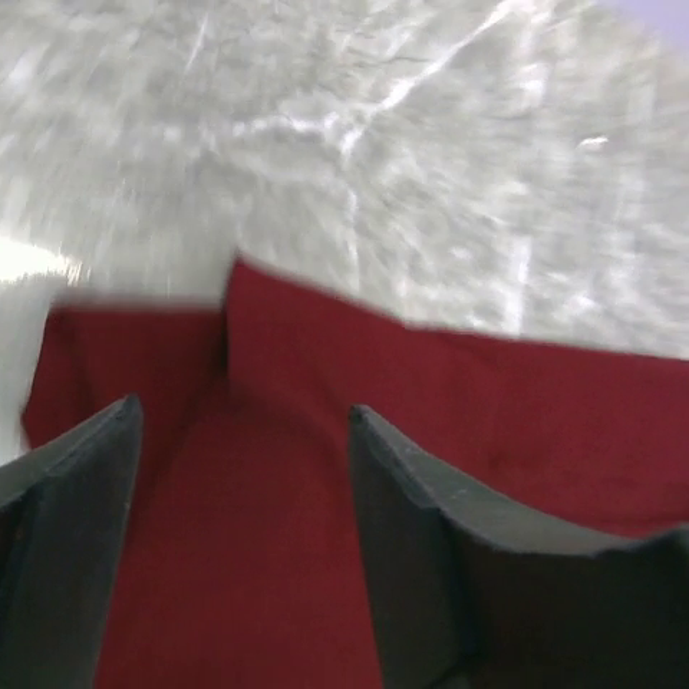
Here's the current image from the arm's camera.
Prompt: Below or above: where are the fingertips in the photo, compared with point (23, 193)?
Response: In the photo, the fingertips are below point (23, 193).

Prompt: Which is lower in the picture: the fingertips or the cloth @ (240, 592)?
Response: The cloth @ (240, 592) is lower in the picture.

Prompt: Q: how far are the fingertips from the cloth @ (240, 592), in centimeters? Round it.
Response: Distance is 19 cm.

